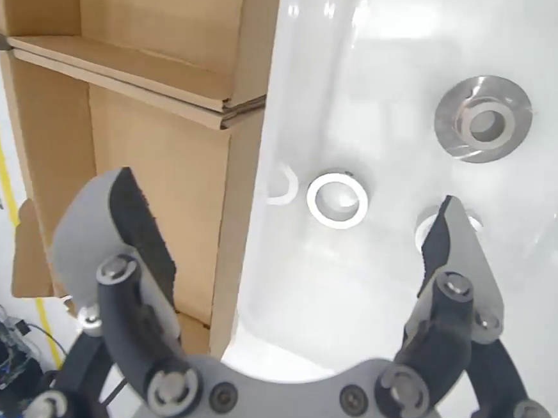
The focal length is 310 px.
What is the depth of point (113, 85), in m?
0.209
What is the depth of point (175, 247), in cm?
35.3
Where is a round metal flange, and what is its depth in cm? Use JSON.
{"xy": [484, 116], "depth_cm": 18.1}
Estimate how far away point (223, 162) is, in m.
0.281
